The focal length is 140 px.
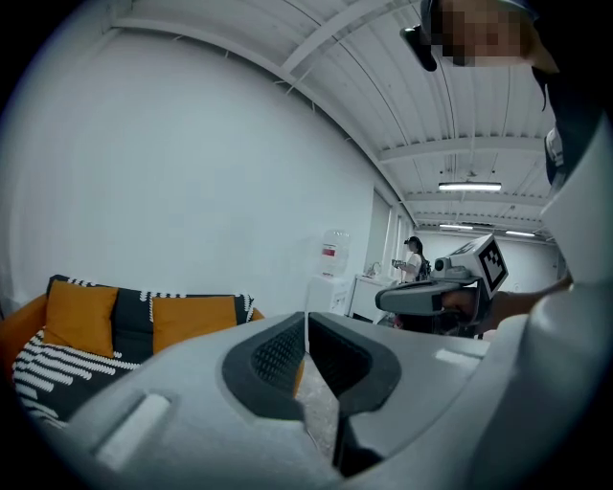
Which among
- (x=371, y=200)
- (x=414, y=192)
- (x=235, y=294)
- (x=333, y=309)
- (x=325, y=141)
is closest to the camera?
(x=235, y=294)

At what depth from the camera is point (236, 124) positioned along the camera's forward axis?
0.88m

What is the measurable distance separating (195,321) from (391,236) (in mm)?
4469

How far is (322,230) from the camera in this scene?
1.58 m

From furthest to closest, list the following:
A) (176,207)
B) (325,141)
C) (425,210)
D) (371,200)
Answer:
(425,210) > (371,200) > (325,141) > (176,207)

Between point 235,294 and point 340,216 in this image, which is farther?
point 340,216

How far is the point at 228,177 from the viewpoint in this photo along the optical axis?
0.92 metres

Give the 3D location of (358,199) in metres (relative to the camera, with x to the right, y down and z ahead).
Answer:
(0.840, -0.667, 2.080)

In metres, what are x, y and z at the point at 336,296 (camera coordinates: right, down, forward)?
(0.303, 0.488, 1.265)

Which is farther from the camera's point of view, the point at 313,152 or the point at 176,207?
the point at 313,152

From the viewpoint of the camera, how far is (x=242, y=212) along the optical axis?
3.337 feet

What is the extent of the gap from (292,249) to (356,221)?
121.9 cm

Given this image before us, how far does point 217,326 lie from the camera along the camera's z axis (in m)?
0.71

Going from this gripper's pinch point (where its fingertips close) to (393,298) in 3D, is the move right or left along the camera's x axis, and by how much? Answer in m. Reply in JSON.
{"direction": "right", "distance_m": 0.090}

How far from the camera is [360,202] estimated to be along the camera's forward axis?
7.004 ft

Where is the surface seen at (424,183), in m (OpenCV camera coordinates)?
(2.835, -1.405, 2.663)

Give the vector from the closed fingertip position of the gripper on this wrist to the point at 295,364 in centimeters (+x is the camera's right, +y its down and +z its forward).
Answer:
(-1.4, 3.4, -2.4)

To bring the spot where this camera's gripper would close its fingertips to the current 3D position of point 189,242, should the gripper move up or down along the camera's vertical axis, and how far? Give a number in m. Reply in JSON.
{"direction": "up", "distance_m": 0.057}

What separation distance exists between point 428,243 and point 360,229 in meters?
5.08

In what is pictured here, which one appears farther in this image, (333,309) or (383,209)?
(383,209)

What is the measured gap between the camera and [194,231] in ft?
2.67

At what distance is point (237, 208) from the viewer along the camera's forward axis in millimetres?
987

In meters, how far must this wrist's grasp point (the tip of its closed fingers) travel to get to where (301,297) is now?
1.44

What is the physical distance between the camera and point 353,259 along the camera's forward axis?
6.901 feet

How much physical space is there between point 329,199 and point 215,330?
161.8 cm

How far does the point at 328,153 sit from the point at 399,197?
2871 millimetres

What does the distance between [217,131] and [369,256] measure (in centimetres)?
301.1
